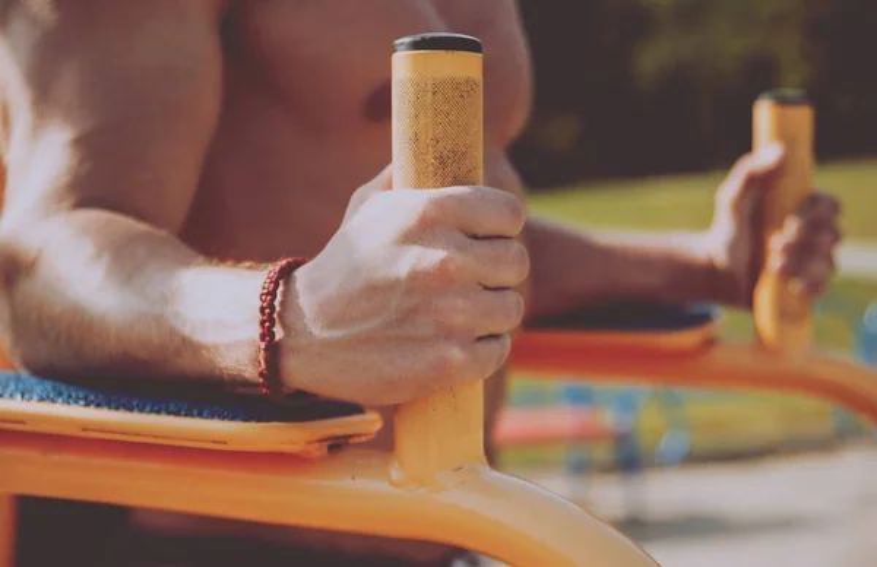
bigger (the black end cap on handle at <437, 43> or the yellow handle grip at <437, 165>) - the yellow handle grip
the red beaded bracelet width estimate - 0.7 cm
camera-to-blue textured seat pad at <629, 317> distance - 139.7 cm
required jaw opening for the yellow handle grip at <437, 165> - 3.5 cm
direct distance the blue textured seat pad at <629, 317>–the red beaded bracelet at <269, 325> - 53.3 cm
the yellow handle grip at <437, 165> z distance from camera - 87.2 cm
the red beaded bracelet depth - 90.5 cm
